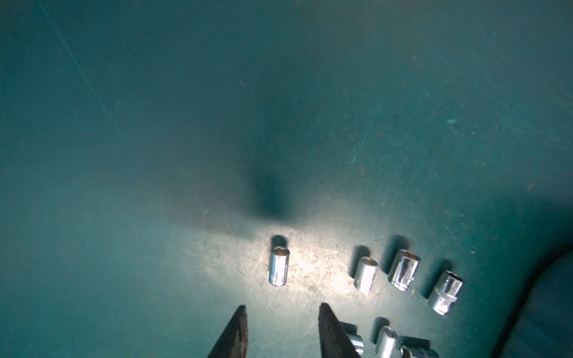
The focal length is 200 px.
**How far are the fingers' ends from the shiny socket at (279, 257), in cm?**
2.5cm

**How far away is the outer socket at (403, 270) from the hand's fingertips, in cm?**
7.9cm

